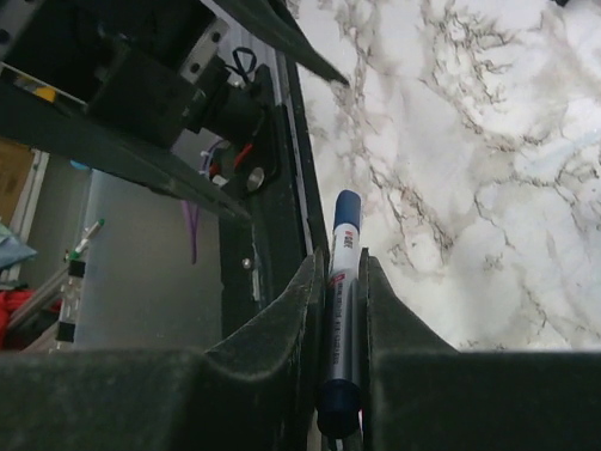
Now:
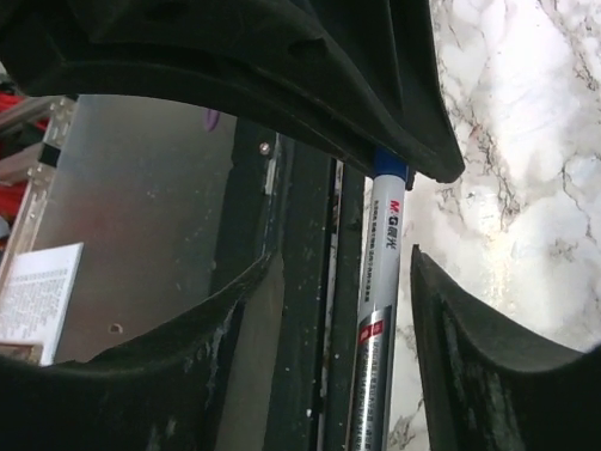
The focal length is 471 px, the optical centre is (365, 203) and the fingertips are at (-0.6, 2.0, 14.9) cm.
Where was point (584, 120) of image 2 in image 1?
[479, 158]
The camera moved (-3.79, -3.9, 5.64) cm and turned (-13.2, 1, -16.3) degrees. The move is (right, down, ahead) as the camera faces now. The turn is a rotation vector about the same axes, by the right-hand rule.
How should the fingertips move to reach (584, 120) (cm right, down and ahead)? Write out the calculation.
In image 1: (479, 158)
Lens distortion: small
Corrected for the turn = (479, 158) rotated by (13.2, -1, 16.3) degrees = (499, 81)
Shift in x = 499 − 584 = -85 px
Pixels from centre = 499 − 365 = 134 px
Depth = (focal length × move right − pixels from centre × move ahead) / shift = (471 × (-3.79) − 134 × 5.64) / (-85) = (-1785.09 − 755.76) / (-85) = -2540.85 / (-85) = 29.9 cm
Right of the camera ≈ 14.1 cm
Down from the camera ≈ -5.4 cm
Offset = (right, down, depth) − fingertips = (14.1, -5.4, 29.9) − (-0.6, 2.0, 14.9) = (14.7, -7.4, 15.0) cm
Would closing now pinch that exact spot? no
